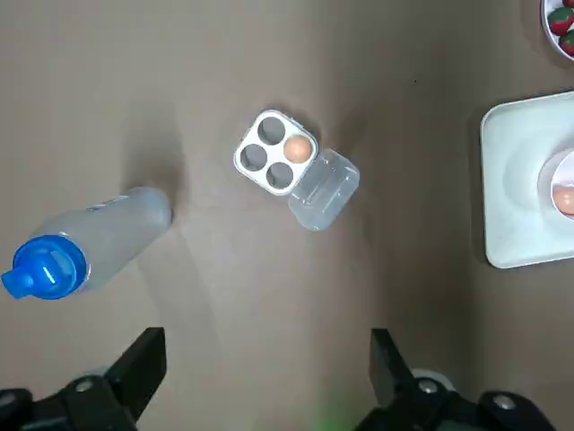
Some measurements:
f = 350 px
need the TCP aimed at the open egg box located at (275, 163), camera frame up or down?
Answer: Up
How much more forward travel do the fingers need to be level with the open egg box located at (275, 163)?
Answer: ~0.382 m
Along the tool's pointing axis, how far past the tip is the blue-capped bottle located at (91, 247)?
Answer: ~0.192 m
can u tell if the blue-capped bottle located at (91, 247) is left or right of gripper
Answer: Left
